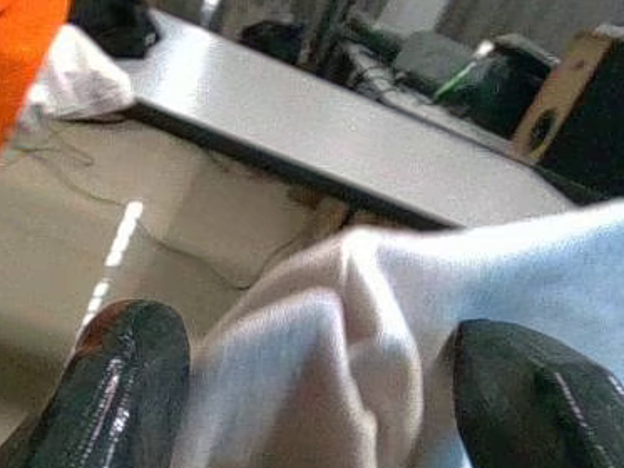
| white cloth position in the image | 397,415 |
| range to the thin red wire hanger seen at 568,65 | thin red wire hanger not visible |
